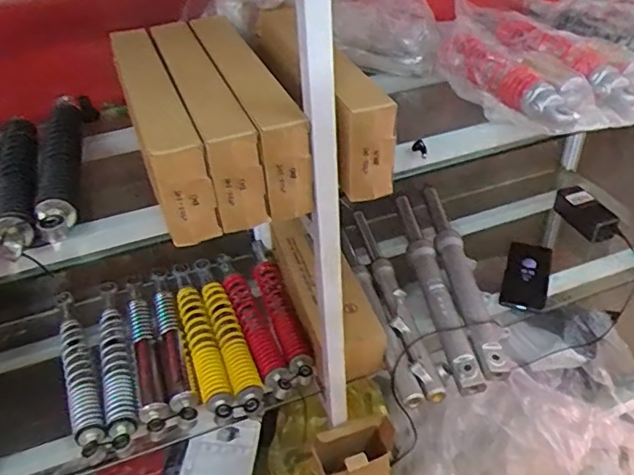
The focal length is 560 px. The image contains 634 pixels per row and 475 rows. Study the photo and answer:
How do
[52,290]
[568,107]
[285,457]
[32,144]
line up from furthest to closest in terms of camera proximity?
1. [285,457]
2. [52,290]
3. [32,144]
4. [568,107]

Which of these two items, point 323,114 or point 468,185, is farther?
point 468,185

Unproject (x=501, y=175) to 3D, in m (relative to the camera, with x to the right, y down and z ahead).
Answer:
(0.401, -0.134, 1.205)

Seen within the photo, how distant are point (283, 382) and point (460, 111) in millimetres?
520

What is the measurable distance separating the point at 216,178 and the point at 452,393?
73.0 centimetres

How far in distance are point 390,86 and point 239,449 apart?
30.32 inches

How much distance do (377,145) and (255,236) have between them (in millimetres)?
526

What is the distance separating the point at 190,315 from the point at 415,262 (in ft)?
1.331

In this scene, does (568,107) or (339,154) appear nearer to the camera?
(339,154)

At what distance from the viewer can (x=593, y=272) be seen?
1.031m

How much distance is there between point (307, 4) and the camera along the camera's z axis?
46.8 centimetres

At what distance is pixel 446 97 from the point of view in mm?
897

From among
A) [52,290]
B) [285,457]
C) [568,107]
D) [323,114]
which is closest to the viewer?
[323,114]

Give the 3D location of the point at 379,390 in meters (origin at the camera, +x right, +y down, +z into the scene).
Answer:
(0.128, 0.314, 1.143)

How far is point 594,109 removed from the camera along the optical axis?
69.9 cm

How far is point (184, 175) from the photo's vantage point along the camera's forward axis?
52.6 centimetres

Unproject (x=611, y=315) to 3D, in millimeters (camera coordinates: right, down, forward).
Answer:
(603, 159, 1140)

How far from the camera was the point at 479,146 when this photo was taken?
2.374ft

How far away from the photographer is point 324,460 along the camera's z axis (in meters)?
0.863

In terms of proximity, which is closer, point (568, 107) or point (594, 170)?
point (568, 107)

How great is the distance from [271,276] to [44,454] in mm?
446

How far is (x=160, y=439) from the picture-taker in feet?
2.624

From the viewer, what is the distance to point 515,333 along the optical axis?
114.9cm
